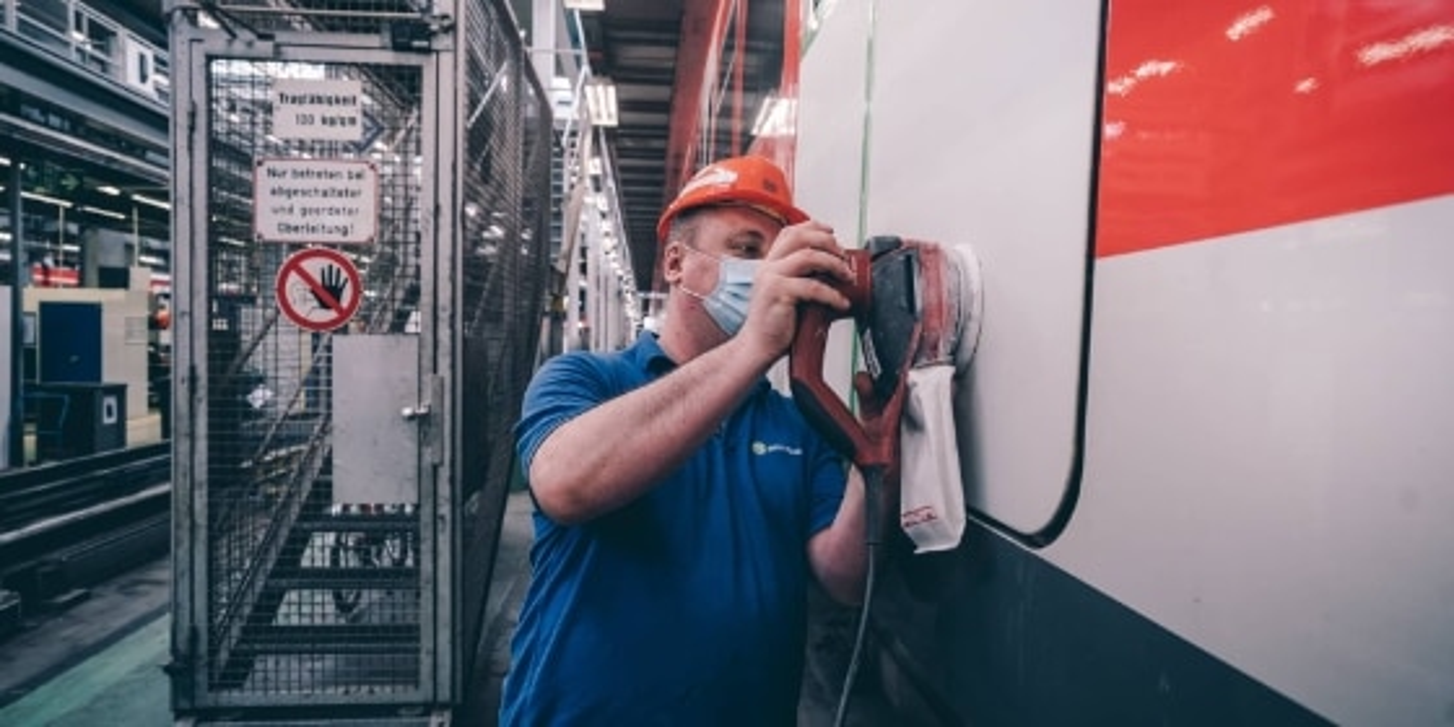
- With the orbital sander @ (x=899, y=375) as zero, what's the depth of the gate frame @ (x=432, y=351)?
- about 1.75 meters
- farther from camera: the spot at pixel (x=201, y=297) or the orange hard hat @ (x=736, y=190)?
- the spot at pixel (x=201, y=297)
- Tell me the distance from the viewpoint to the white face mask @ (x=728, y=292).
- about 1.65 meters
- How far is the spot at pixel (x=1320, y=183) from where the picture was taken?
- about 0.84 meters
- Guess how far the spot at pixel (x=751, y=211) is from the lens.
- about 1.70 meters
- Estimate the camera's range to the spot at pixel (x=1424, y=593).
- about 0.77 meters
